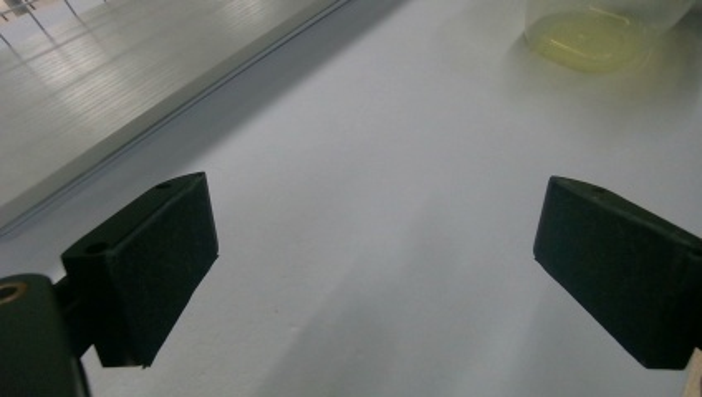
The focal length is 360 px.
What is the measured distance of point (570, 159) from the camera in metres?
0.187

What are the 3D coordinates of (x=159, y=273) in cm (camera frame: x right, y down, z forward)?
(-4.0, 1.6, 7.4)

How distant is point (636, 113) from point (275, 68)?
0.222m

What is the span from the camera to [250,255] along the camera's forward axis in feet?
0.535

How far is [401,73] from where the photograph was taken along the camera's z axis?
235mm

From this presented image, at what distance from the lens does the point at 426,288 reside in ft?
0.493

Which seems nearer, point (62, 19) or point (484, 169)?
point (484, 169)

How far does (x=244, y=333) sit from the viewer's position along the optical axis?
143 millimetres

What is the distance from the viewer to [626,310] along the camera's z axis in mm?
70

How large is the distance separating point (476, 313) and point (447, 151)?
8.8 cm

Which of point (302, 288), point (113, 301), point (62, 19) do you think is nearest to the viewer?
point (113, 301)

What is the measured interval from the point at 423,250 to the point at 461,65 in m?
0.141

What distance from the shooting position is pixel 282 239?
168mm

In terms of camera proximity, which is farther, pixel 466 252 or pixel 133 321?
pixel 466 252

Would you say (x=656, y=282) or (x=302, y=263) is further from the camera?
(x=302, y=263)

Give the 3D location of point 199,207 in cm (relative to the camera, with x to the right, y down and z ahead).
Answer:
(-3.8, 0.2, 9.0)

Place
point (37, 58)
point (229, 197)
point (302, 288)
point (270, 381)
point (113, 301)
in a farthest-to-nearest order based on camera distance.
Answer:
1. point (37, 58)
2. point (229, 197)
3. point (302, 288)
4. point (270, 381)
5. point (113, 301)

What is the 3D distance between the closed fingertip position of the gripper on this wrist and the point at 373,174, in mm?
77

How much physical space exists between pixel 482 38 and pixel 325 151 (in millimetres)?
148

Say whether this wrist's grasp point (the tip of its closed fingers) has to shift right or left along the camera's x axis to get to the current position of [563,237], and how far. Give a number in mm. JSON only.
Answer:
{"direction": "right", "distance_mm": 42}

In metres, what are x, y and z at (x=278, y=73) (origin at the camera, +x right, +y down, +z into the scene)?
(-0.048, -0.084, 0.241)

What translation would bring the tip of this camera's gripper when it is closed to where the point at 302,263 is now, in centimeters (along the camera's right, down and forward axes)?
(-3.2, 2.7, 4.8)

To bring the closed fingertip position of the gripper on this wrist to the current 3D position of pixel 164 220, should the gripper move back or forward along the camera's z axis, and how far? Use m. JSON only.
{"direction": "back", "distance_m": 0.035}

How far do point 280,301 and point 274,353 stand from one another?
2.0cm

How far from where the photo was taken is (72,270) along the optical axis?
6.2cm

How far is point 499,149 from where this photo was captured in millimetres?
193

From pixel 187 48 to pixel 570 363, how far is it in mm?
271
